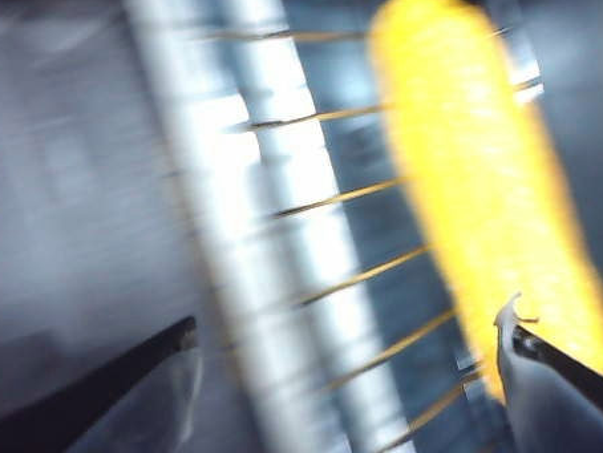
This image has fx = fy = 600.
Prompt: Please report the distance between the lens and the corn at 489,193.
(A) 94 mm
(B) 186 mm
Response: B

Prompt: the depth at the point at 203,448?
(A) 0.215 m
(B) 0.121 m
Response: A

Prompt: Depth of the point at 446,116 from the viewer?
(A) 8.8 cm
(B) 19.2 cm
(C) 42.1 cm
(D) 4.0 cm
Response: B

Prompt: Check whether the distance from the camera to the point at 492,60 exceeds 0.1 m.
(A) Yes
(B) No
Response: A

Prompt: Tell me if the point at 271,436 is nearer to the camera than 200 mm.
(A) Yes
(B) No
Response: B

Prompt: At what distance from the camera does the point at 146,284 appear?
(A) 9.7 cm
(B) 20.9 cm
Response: B

